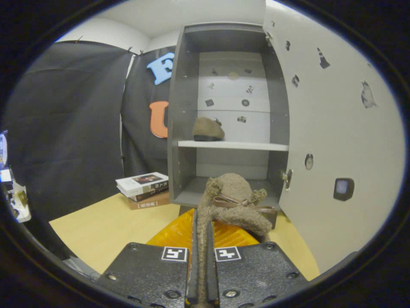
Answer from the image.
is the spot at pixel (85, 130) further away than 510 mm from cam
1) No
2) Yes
2
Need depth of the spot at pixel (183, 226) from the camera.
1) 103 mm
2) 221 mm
1
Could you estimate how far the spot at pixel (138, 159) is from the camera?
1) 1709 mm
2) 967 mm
2
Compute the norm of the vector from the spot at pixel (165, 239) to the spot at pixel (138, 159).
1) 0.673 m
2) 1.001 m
2
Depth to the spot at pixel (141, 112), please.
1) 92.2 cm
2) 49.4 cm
1
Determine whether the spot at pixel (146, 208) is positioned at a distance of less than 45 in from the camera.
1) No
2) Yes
2
